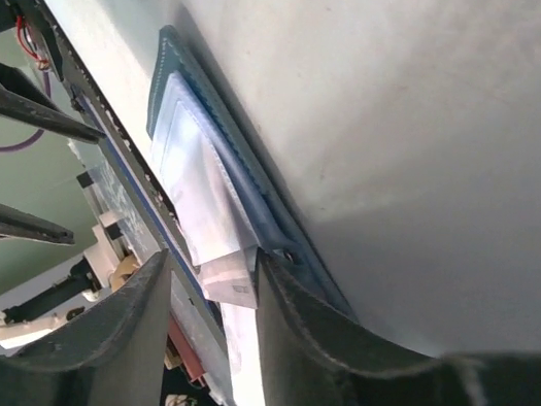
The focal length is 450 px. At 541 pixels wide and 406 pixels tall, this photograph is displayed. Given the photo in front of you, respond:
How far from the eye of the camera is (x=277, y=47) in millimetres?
97

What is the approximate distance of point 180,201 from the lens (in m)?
0.188

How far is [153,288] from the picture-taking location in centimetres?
10.5

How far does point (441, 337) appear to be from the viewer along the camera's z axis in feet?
0.328

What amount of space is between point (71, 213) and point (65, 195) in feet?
0.260

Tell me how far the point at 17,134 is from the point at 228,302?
1381mm

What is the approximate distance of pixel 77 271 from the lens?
1.058 m

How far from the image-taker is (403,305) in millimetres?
107

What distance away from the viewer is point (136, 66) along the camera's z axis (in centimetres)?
19.6

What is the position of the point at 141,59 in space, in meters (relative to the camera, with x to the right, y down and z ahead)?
(-0.055, -0.061, 0.185)

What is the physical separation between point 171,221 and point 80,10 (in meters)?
0.143

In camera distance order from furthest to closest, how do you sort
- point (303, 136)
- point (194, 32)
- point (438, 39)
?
1. point (194, 32)
2. point (303, 136)
3. point (438, 39)

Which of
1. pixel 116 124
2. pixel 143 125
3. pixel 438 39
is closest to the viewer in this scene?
pixel 438 39

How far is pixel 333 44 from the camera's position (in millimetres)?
82

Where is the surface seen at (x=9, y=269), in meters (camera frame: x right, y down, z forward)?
(-1.022, 0.261, 1.624)

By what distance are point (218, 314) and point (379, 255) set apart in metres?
0.236

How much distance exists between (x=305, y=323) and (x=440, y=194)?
0.113ft

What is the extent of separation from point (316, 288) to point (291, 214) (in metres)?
0.023

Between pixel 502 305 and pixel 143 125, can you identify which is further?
pixel 143 125

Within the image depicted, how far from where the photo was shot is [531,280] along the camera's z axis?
0.072 m

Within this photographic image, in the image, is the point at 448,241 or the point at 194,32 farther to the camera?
the point at 194,32

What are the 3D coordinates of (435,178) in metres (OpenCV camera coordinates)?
(0.027, -0.004, 0.078)

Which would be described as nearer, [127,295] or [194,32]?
[127,295]
